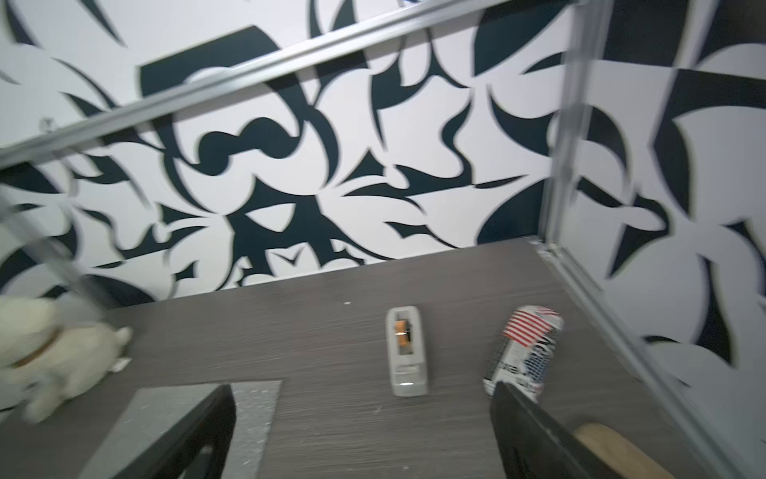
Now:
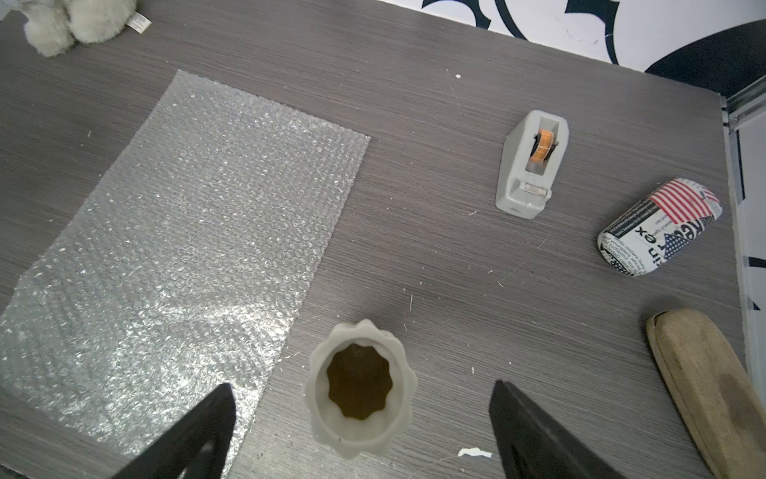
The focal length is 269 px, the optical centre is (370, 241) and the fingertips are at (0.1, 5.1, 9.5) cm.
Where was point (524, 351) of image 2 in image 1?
out of view
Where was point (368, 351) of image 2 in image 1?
out of view
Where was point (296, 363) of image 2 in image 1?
out of view
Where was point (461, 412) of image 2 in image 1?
out of view
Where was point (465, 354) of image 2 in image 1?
out of view
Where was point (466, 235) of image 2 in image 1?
[375, 437]
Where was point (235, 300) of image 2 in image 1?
out of view
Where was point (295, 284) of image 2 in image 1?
out of view
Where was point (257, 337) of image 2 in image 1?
out of view
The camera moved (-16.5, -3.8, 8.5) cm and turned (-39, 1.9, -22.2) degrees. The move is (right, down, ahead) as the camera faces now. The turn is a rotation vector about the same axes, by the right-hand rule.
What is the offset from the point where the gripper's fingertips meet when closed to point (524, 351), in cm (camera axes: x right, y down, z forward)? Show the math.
Same point in image 1: out of view, so can't triangulate
Depth ≈ 29.3 cm
Right of the camera ≈ 16.9 cm
Down from the camera ≈ 11.1 cm
From the fingertips = (right, down, depth) - fingertips = (16.9, 11.1, 29.3) - (0.1, 5.1, 9.5) = (16.8, 6.0, 19.8) cm
Between the fingers? no
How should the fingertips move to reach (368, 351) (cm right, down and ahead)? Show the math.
Same point in image 1: out of view, so can't triangulate
Depth ≈ 13.0 cm
Right of the camera ≈ -0.1 cm
Down from the camera ≈ 4.9 cm
From the fingertips = (right, down, depth) - fingertips = (-0.1, 4.9, 13.0) - (0.1, 5.1, 9.5) = (-0.2, -0.2, 3.5) cm
Between the fingers? no
